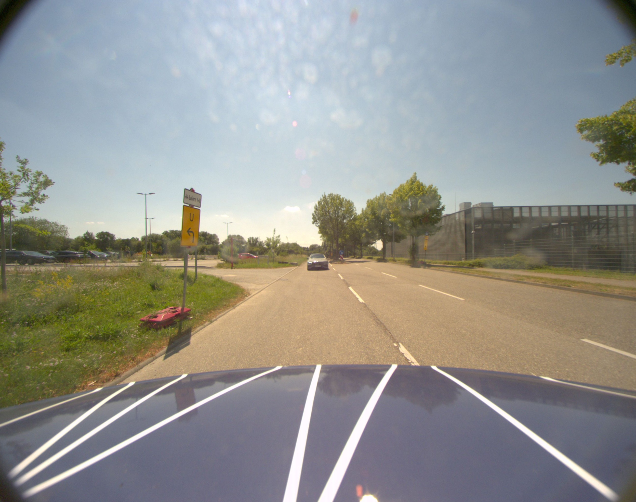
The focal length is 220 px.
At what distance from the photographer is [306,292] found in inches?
367

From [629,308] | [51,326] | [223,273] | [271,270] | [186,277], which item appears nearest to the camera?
[51,326]

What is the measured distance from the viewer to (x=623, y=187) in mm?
6112

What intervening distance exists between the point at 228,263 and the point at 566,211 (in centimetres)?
4266

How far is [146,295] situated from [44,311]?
7.68ft

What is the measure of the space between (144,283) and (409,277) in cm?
1293

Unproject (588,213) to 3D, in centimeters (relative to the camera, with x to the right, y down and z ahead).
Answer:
(3560, -535, 2953)

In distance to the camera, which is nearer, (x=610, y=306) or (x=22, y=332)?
(x=22, y=332)

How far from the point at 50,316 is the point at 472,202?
160 feet

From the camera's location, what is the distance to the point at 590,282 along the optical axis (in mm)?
9402

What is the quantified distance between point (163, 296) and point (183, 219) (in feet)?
11.8

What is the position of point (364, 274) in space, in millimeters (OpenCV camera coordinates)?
(3076, 1457, 15376)

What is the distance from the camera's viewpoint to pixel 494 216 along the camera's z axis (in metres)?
29.7

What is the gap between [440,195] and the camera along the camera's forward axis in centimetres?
1997

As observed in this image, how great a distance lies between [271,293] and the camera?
365 inches

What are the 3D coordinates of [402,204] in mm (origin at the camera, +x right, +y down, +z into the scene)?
(7629, -4498, 20504)

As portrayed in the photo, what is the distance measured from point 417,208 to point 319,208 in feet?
58.7

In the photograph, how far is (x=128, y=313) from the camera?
17.7 ft

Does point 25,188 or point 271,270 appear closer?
point 25,188

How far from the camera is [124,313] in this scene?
539 cm

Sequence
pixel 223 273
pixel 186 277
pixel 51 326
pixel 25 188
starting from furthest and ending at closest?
1. pixel 223 273
2. pixel 186 277
3. pixel 25 188
4. pixel 51 326

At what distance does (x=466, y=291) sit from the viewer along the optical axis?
841 cm

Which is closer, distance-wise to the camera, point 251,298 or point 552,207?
point 251,298
